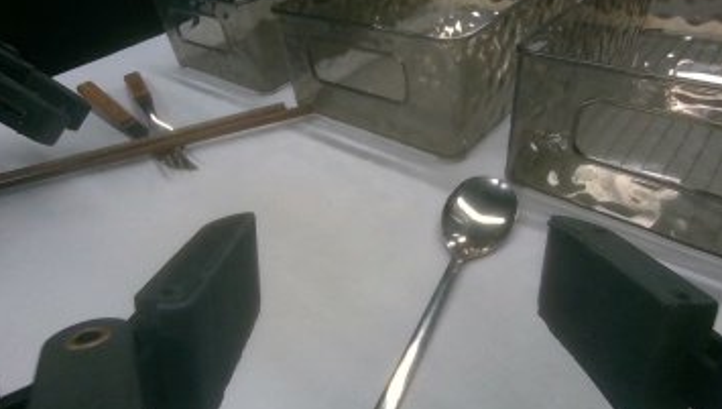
Query: From where the camera stands, is pixel column 371, row 381 or the metal spoon seen at column 474, row 216 closer?
Result: Pixel column 371, row 381
Query: Depth reading at pixel column 208, row 407? (in m)
Result: 0.070m
Query: Work out how far pixel column 80, row 218 is from the camera's viewpoint. (in m)
Result: 0.278m
Query: How far off is pixel column 419, row 310 from whoever took this picture? (in m)
Result: 0.196m
Query: please estimate depth for pixel column 552, row 338
(in m)
Result: 0.177m
Query: Checking: how far is pixel column 214, row 88 from my camera right now? (in m)
Result: 0.405m
Query: Length of the straight line joining the metal spoon seen at column 474, row 216 and pixel column 214, row 88? (in m)
Result: 0.284m
Query: Where along the depth axis is pixel column 90, row 84, counting from the camera? (in m)
Result: 0.410m
